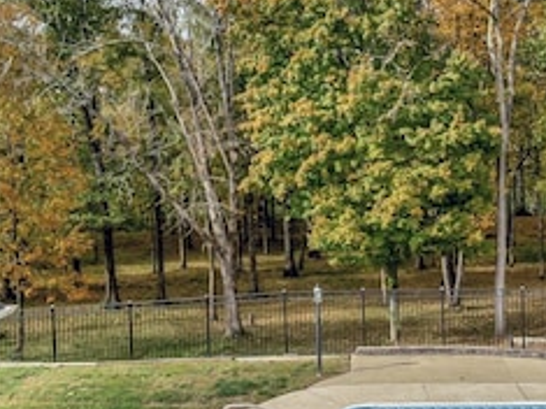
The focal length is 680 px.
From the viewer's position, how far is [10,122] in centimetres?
1795

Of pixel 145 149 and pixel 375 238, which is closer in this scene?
pixel 375 238

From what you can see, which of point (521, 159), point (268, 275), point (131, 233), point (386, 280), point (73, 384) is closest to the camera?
point (73, 384)

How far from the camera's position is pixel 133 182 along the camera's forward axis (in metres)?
22.6

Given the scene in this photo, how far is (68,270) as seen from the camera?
18.3 meters

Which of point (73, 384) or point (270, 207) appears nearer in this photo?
point (73, 384)

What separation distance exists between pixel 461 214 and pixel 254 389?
17.9 feet

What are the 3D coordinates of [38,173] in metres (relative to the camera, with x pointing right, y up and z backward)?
(-5.74, 0.82, -17.96)

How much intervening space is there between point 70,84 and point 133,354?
7.62 metres

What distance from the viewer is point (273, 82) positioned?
15635 millimetres

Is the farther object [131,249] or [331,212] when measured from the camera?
[131,249]

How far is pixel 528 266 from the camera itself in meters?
25.8

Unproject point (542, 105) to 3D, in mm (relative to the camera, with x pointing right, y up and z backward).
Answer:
(7517, 2753, -17930)

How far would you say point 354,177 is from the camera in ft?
46.7

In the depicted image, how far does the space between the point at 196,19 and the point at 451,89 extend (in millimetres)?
8049

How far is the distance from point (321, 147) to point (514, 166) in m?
9.32

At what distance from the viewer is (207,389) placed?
12.5 metres

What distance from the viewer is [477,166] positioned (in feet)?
45.0

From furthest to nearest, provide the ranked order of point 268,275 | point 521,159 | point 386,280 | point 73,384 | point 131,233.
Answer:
point 131,233 → point 268,275 → point 521,159 → point 386,280 → point 73,384

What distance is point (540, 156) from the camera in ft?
64.4

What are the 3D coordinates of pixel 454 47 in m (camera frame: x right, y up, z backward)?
(4.45, 3.83, -15.96)

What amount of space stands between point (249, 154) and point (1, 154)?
6.63 meters

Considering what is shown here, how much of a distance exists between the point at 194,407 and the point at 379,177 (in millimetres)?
5659
